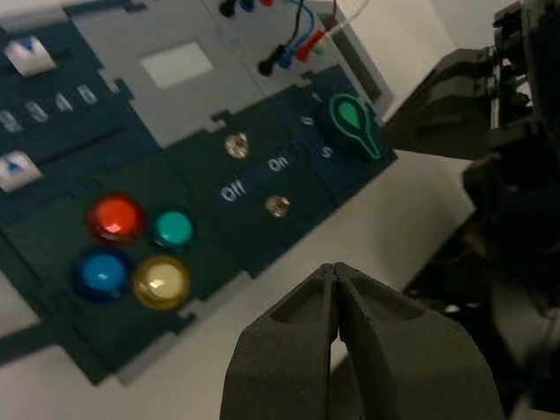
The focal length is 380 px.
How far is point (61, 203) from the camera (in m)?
0.218
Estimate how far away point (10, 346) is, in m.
0.192
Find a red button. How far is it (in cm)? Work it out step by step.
Location: (114, 214)
Opposite edges: (116, 194), (116, 242)
Span in the image = 242 - 194 = 48 px
Actual span ≈ 2.8 cm
Distance = focal length · actual span / span in the image = 380 · 2.8 / 48 = 22.2 cm
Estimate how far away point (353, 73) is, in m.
0.380
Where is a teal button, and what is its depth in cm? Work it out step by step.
Location: (174, 226)
Opposite edges: (156, 229), (192, 229)
Span in the image = 192 - 156 = 36 px
Actual span ≈ 2.2 cm
Distance = focal length · actual span / span in the image = 380 · 2.2 / 36 = 23.2 cm
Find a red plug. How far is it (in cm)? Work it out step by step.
Location: (303, 52)
Opposite edges: (298, 60), (318, 30)
Span in the image = √((318 - 298)² + (60 - 30)²) = 36 px
Actual span ≈ 3.1 cm
Distance = focal length · actual span / span in the image = 380 · 3.1 / 36 = 32.7 cm
